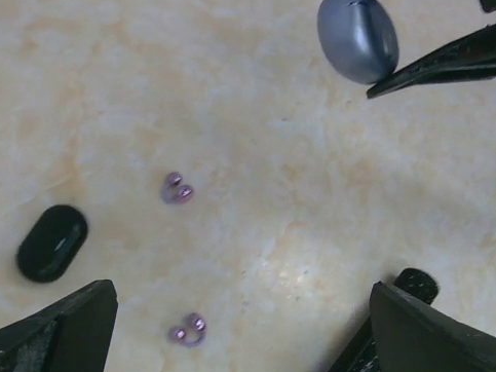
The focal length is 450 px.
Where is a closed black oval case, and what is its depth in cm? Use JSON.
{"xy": [52, 244], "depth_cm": 34.2}
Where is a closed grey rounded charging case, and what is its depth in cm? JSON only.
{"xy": [356, 34], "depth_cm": 21.9}
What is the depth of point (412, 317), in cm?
11.2
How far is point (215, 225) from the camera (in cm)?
40.6
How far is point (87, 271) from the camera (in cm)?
36.6
